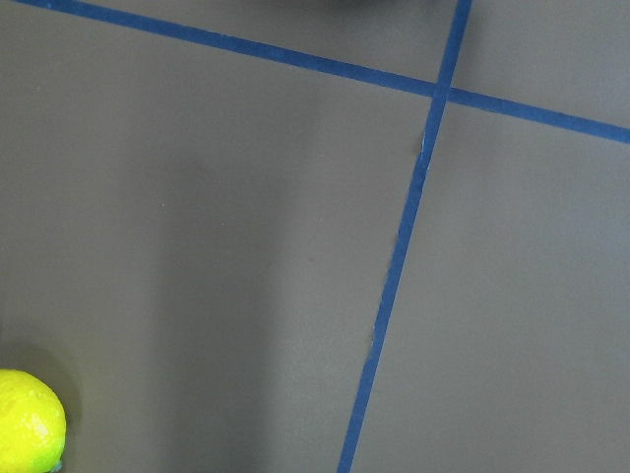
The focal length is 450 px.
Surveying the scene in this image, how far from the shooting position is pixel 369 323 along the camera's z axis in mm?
345

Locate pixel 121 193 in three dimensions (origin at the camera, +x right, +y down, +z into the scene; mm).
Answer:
(-145, -31, 339)

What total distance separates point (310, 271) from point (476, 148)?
0.151 metres

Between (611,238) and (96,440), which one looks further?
(96,440)

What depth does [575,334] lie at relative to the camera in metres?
0.344

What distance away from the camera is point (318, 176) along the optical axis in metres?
0.335

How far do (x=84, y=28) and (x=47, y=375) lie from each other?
10.41 inches

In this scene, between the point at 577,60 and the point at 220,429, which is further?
the point at 220,429

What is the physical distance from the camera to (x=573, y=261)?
338 millimetres

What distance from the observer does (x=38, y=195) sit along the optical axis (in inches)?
13.42

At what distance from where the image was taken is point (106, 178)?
0.338 metres

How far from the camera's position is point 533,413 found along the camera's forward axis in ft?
1.150

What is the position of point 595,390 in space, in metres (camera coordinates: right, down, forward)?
(0.214, 0.119, 0.348)

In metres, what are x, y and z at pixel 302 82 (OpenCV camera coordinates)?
(-0.010, -0.110, 0.328)

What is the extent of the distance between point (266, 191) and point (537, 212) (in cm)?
20.0

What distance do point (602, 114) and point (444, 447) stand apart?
275 mm

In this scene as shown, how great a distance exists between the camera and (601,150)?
0.328 meters

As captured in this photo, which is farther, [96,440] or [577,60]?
[96,440]

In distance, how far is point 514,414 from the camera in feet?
1.151

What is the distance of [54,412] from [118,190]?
16.9 cm

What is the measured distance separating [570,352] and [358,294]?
0.167 meters
